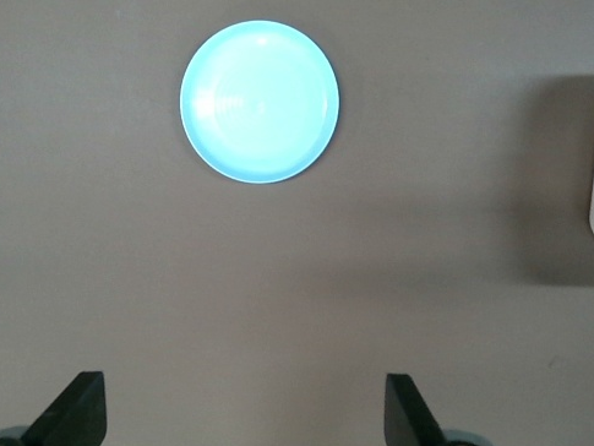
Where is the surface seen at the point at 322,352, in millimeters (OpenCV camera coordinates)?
(33, 169, 624)

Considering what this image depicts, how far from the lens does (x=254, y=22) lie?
0.540 metres

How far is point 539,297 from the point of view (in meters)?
0.619

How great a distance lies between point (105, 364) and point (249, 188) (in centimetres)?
30.5

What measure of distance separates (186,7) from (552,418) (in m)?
0.705

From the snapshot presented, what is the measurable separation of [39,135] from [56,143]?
0.077 feet

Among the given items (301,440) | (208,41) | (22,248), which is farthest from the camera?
(301,440)

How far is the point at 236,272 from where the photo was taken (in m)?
0.604

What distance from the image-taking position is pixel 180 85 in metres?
0.565

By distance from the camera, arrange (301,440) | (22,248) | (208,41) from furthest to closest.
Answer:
(301,440), (22,248), (208,41)

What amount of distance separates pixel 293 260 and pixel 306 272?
2.3 cm

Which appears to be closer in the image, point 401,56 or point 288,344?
point 401,56

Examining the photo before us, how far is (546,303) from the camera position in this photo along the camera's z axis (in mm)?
621

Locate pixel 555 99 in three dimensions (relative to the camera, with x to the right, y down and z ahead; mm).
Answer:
(309, -148, 579)

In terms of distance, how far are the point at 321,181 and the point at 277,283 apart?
0.141 metres

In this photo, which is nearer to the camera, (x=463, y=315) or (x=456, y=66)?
(x=456, y=66)

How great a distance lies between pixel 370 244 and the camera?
1.975ft

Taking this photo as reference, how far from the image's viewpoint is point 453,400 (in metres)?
0.639

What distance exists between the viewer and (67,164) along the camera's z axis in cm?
57.6

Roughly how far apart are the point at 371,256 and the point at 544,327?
0.804 ft

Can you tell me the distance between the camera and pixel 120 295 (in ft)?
1.983

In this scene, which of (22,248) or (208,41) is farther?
(22,248)

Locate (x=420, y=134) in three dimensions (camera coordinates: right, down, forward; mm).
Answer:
(149, -108, 581)
